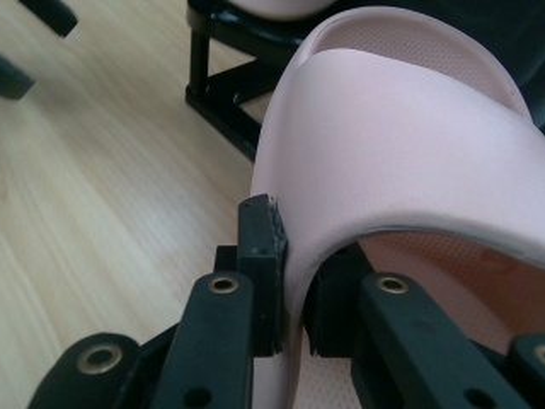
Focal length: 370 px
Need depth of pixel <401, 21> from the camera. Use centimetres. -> Approximately 17.6 centimeters.
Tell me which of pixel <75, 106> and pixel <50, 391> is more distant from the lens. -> Pixel <75, 106>.
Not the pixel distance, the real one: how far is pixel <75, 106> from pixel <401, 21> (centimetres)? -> Approximately 27.4 centimeters.
